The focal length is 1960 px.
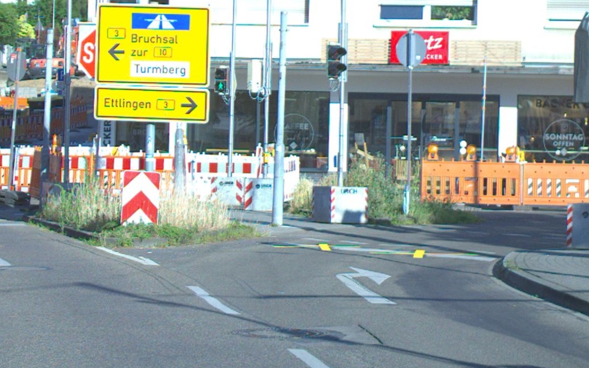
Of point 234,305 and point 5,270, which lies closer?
point 234,305

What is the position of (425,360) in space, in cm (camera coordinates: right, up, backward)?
(89, -120, -1345)

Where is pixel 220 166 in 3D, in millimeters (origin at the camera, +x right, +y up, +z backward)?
(-1733, 409, -45828)

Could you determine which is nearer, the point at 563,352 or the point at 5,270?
the point at 563,352

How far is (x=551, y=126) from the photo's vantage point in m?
48.5

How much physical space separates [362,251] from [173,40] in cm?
531

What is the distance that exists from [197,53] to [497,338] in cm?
1474

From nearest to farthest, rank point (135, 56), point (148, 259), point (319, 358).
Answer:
1. point (319, 358)
2. point (148, 259)
3. point (135, 56)

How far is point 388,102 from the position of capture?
53727 mm

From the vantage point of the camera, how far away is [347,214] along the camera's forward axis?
3280cm

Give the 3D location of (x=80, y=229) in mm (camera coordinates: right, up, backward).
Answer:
(-2938, -628, -26847)

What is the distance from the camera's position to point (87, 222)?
2953 centimetres

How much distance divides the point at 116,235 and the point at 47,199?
11.8m

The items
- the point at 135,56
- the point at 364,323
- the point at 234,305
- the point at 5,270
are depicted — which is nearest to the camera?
the point at 364,323

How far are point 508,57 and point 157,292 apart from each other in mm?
29465

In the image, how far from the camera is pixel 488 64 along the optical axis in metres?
47.2

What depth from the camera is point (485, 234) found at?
99.6 ft

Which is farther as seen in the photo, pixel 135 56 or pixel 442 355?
pixel 135 56

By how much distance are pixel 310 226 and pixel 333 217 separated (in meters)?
2.15

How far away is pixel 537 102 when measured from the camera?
52999 mm

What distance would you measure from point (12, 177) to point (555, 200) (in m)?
12.5

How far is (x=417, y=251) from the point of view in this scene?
25934 millimetres

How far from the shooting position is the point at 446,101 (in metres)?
53.6
